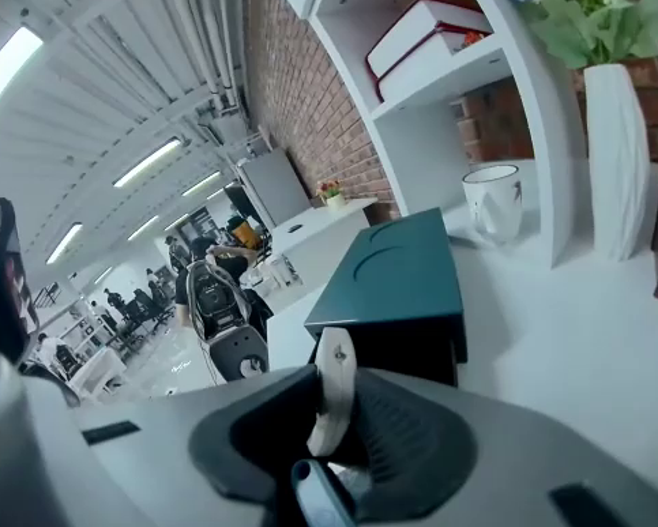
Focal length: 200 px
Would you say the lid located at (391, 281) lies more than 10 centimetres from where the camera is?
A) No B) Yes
B)
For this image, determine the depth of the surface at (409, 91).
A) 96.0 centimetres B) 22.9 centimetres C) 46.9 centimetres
B)
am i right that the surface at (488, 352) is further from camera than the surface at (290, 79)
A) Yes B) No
B)
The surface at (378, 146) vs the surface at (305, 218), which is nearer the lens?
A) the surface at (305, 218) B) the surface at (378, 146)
B)
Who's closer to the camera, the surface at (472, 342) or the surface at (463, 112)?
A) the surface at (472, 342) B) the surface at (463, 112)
A)
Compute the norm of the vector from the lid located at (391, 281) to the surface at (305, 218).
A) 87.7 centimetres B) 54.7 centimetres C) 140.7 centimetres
C)
